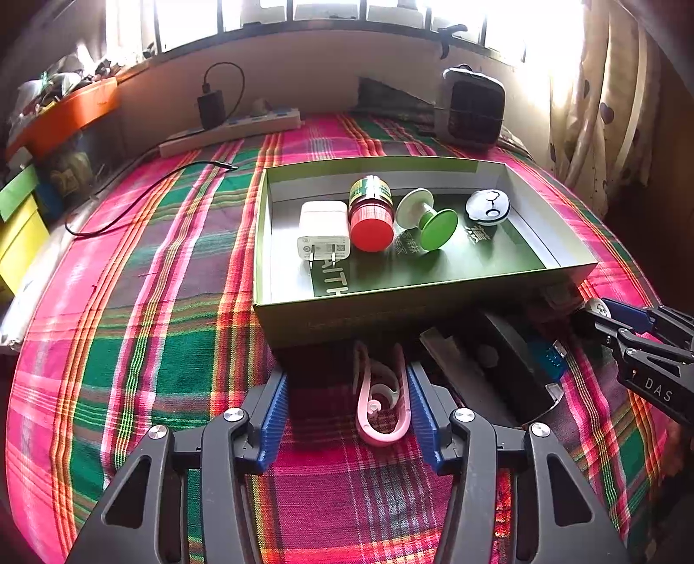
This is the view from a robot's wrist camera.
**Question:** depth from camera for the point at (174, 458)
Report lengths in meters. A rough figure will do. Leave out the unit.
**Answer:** 0.06

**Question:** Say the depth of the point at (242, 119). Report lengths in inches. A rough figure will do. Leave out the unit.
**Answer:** 14

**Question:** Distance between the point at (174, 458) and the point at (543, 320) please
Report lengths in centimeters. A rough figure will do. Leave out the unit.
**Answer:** 21

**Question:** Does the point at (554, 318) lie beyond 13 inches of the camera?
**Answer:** Nope.

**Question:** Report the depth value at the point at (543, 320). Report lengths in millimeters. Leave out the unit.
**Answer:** 148

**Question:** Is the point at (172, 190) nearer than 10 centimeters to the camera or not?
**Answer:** Nope.

